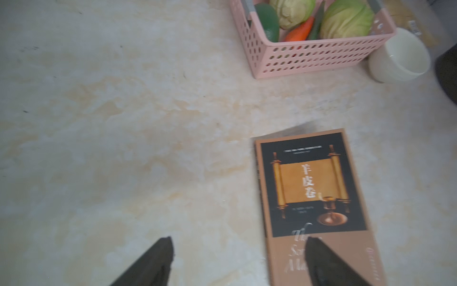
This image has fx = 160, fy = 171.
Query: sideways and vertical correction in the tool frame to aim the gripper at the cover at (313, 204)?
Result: Right 11.9 cm, then down 8.6 cm
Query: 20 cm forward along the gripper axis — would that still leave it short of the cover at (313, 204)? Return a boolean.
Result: False
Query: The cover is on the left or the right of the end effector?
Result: Right
